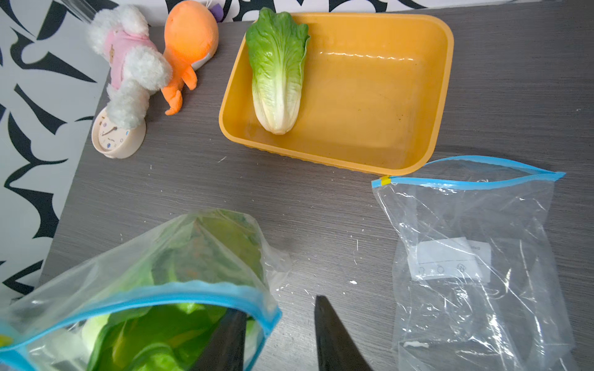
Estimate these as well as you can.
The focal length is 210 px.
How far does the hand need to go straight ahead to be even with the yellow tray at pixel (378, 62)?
379 millimeters
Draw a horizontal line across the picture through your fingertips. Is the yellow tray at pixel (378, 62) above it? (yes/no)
yes
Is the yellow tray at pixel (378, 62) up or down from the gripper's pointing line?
up
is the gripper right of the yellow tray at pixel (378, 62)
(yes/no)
no
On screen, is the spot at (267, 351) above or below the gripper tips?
below
